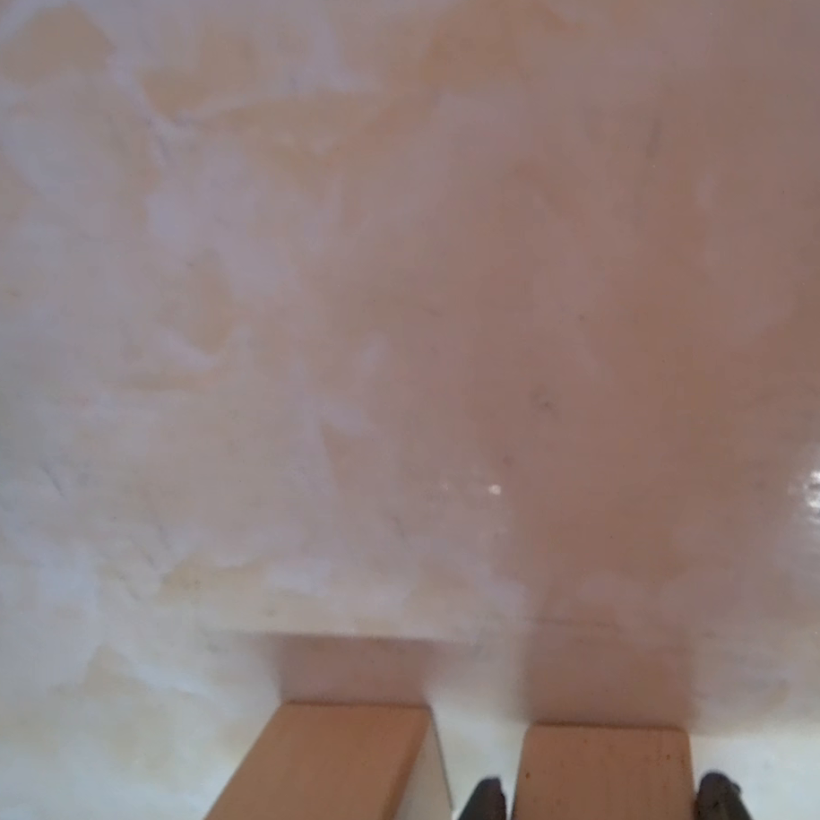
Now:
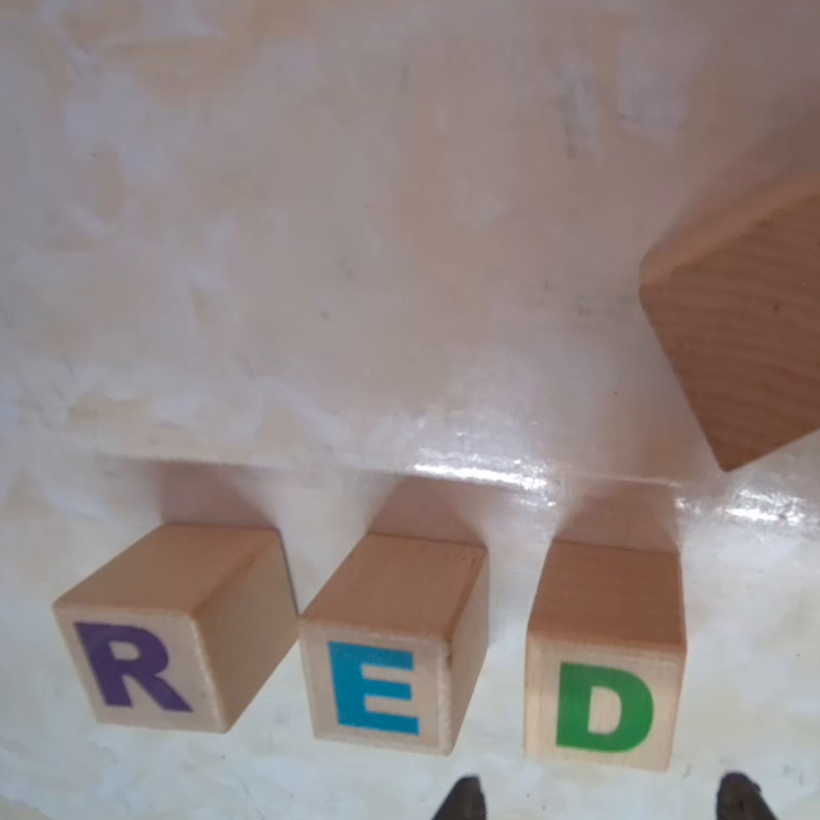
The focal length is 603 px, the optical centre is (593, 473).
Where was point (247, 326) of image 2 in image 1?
[400, 476]
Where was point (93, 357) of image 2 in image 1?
[193, 517]
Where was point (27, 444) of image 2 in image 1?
[110, 617]
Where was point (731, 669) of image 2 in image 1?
out of view
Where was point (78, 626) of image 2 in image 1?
out of view
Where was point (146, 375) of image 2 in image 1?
[262, 537]
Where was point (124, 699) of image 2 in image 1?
out of view
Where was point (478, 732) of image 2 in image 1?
out of view
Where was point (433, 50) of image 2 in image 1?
[703, 93]
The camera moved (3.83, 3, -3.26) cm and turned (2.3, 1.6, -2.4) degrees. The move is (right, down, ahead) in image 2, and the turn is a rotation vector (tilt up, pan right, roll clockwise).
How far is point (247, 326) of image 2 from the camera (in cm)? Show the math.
Same point in image 1: (400, 476)
Lens distortion: small, but non-square pixels can throw off triangulation
Depth: about 12.1 cm
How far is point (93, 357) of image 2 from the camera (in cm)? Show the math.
Same point in image 1: (193, 517)
Lens distortion: small
Corrected for the turn = (193, 517) rotated by (-2.3, -1.6, 2.4) degrees = (165, 525)
Parallax in y = 525 - 357 = 168 px
Pixels from centre = 525 - 473 = 52 px
Depth = (focal length * move down - pixels from centre * move ahead) / parallax = (603 * 3 - 52 * (-3.26)) / 168 = (1809 - (-169.52)) / 168 = 1978.52 / 168 = 11.8 cm
